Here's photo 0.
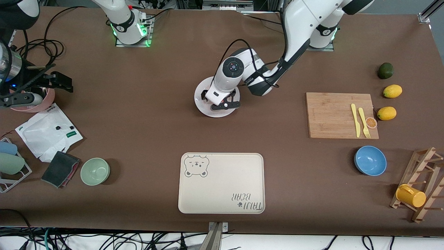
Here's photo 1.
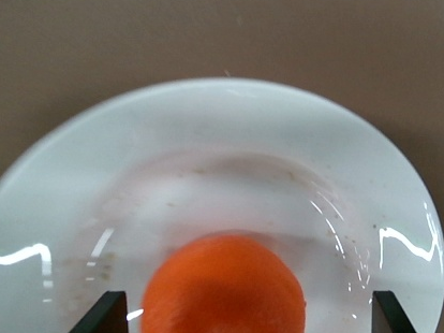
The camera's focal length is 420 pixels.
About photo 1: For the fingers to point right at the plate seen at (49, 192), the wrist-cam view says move up.
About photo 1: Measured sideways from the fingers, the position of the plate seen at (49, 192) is 9.1 cm left.
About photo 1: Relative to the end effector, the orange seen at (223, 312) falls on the left.
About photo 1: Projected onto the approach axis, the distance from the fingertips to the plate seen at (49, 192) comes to 2.3 cm.
